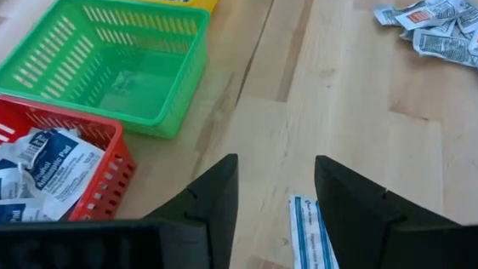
(1) Which side of the red plastic bin near (9, 115) is the green bin near (108, 59) on in the image, left or right?
Solution: right
(2) Looking at this image, if the gripper moves 40 cm forward, will the fingertips travel beyond the green bin near (108, 59)?
Solution: yes
(3) Holding the blue-striped white packet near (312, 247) in place, would the gripper need a rightward shift to come in line with it?
Solution: yes
(4) Going by the picture alone, is the blue-striped white packet up or down from the red plastic bin near (9, 115)? One word.
Solution: down
(5) Compared to the green bin near (108, 59), is the red plastic bin near (9, 115) down or up on screen?
Solution: down
(6) Answer farther or closer: relative to the camera, which way must the blue-striped white packet move to reach the green bin near (108, 59)?
Solution: farther
